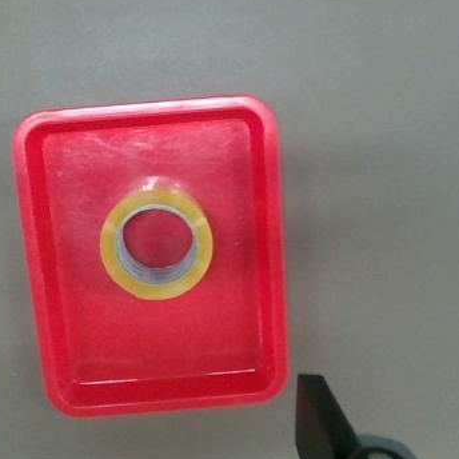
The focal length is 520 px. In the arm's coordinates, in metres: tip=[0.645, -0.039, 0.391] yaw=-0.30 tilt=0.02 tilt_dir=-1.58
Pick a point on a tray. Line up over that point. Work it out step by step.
Tray: pixel (40, 278)
Spot straight below the gripper: (166, 210)
Gap right in the image ≈ -0.133 m
Gap up in the image ≈ -0.074 m
Image right, in the arm's axes = (cos(yaw), sin(yaw)) = (cos(-0.30), sin(-0.30)) = (0.955, -0.296)
Image up, in the arm's axes = (-sin(yaw), cos(yaw)) = (0.296, 0.955)
Move = gap right · image right + gap up · image up = -0.133 · (0.955, -0.296) + (-0.074) · (0.296, 0.955) = (-0.149, -0.031) m
Goal = tip + move = (0.645, -0.039) + (-0.149, -0.031) = (0.496, -0.070) m
Distance to move = √((-0.149)² + (-0.031)²) = 0.152 m
Lined up to begin with (within 0.02 m)? 0.152 ≥ 0.02, so no
